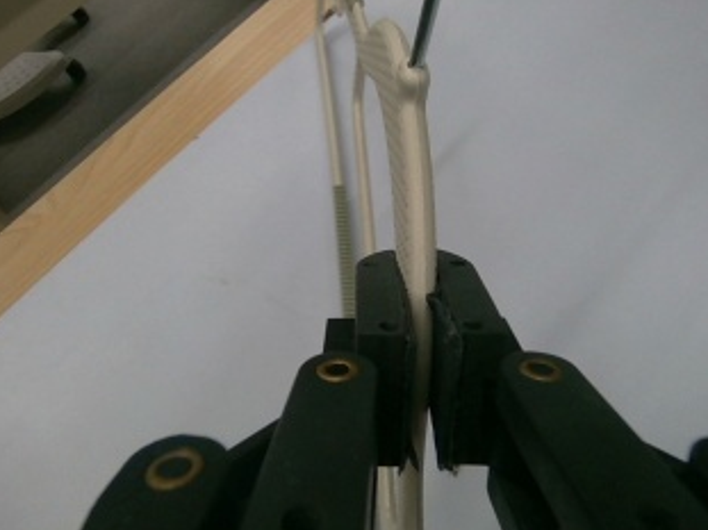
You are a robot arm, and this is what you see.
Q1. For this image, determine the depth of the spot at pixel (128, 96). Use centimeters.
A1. Estimated at 145.3 cm.

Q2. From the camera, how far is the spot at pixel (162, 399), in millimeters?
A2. Roughly 219 mm from the viewpoint.

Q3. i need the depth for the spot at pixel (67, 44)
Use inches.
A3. The depth is 67.5 in.

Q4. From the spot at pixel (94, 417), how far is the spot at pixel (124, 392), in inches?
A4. About 0.7 in.

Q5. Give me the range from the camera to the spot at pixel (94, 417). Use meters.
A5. Its depth is about 0.224 m.

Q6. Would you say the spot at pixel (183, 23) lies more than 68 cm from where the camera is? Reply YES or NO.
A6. YES.

